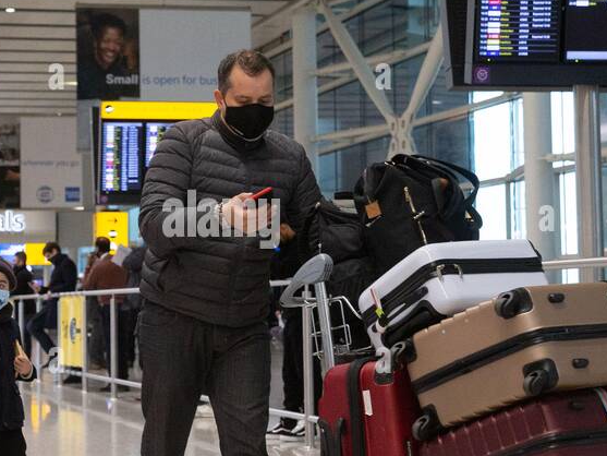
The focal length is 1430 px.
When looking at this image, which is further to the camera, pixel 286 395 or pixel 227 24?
pixel 227 24

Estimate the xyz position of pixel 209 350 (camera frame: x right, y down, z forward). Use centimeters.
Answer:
(-29, 38, 438)

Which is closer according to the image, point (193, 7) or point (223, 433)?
point (223, 433)

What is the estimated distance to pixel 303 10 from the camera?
29.6m

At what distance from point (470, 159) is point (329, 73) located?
4.74m

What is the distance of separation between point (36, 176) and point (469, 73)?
79.5 feet

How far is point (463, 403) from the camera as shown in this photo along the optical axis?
3.62 metres

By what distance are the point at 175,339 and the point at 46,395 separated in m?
11.5

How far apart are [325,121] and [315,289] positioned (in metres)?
28.5

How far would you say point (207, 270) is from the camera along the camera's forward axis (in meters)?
4.27

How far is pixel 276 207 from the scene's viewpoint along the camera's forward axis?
13.6 feet

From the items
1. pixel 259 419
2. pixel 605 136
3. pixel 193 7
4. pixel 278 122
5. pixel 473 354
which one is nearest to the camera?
pixel 473 354

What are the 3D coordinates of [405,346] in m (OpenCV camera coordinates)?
(0.27, 0.31, 3.79)

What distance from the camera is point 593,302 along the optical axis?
3541mm

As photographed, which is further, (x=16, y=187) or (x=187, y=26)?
(x=16, y=187)

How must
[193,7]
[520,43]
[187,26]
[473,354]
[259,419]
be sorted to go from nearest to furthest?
1. [473,354]
2. [259,419]
3. [520,43]
4. [187,26]
5. [193,7]

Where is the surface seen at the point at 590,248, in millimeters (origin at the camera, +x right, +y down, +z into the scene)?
(1256, 90, 6345)

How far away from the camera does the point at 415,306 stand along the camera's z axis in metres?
3.85

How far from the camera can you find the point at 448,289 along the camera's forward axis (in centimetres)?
378

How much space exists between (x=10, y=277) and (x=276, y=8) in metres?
24.9

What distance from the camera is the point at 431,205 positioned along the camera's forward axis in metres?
4.14

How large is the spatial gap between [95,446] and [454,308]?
20.6 feet

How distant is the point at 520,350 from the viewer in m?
3.48
